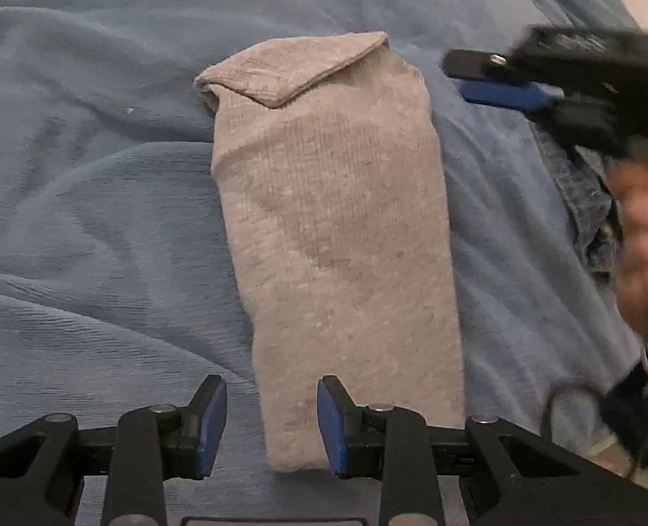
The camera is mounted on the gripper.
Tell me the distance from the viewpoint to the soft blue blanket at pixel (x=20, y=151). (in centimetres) Approximately 19.7cm.
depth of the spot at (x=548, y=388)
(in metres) Roughly 0.288m from the viewpoint.
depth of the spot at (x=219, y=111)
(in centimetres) Roughly 24.2cm from the viewpoint.
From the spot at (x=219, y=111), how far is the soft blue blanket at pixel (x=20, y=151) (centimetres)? Around 10.6cm.
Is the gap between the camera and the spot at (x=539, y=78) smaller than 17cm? no
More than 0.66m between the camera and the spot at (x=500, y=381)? no
